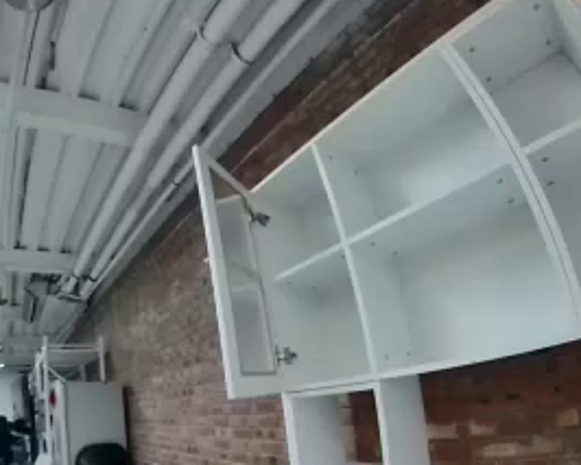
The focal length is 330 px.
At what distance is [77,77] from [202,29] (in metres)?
0.788

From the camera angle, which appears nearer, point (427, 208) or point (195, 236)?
point (427, 208)

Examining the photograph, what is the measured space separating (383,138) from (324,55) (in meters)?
0.668

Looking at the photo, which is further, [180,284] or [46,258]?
[46,258]

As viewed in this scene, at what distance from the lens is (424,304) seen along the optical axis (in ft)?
2.950

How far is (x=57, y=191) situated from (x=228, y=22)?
1.826 m

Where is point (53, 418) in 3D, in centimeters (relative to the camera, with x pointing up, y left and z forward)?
(-144.4, 184.2, 187.5)

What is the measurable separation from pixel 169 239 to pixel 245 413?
1.293m

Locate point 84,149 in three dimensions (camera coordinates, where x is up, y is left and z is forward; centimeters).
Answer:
(61.5, 129.0, 191.7)

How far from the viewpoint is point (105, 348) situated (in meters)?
2.737

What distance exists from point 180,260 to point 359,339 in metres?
1.348

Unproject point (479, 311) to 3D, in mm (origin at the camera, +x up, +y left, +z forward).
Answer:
(-168, -471, 803)

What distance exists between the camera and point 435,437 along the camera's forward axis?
2.725 ft

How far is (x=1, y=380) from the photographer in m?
3.088

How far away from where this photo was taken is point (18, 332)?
333.5 cm

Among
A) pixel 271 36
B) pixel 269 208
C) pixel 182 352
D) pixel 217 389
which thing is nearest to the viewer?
pixel 269 208

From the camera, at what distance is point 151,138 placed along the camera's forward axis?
1.544m

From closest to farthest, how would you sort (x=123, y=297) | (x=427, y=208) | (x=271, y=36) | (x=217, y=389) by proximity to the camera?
(x=427, y=208), (x=271, y=36), (x=217, y=389), (x=123, y=297)

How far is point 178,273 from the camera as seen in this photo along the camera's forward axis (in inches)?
78.17

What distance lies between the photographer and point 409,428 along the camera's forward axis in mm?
729

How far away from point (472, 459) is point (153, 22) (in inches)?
80.13

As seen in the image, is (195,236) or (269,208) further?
(195,236)

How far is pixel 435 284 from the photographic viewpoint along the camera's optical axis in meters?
0.892
